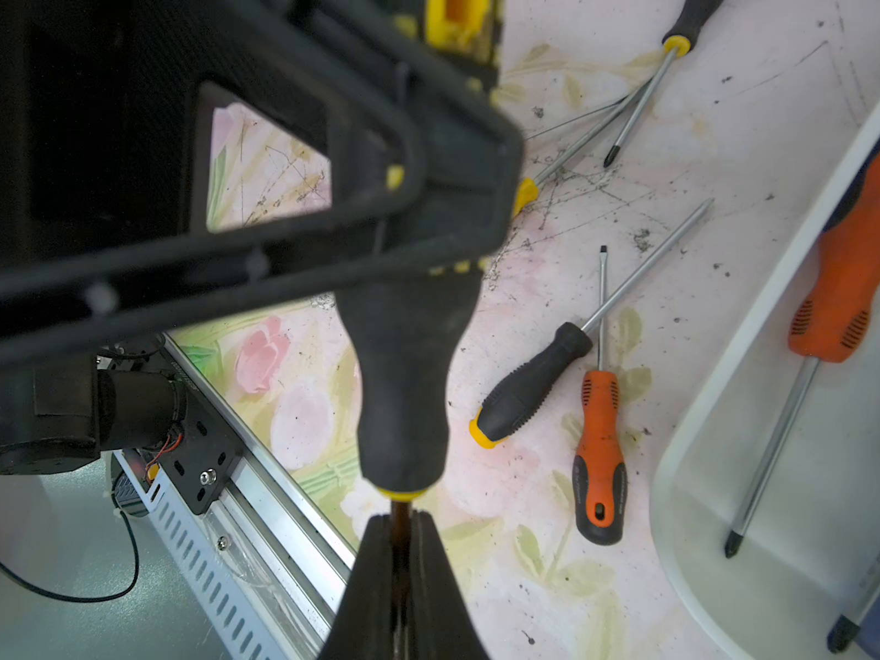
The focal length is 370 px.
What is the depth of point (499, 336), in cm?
25.0
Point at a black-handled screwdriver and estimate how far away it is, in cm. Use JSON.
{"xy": [516, 397], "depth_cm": 21.6}
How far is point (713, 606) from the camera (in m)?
0.143
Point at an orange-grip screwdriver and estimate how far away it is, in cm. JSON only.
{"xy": [600, 477], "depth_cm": 19.3}
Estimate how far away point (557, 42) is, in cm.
26.6
